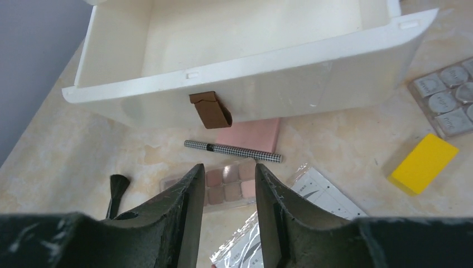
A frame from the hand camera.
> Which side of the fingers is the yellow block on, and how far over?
Just about 0.170 meters right.
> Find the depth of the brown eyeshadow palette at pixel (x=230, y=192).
That's 0.283 meters.
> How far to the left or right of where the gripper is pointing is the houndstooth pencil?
Maybe 0.014 meters left.
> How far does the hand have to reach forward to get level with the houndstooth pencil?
0.100 meters in the pointing direction.
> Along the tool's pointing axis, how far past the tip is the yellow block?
That'd be 0.037 meters.
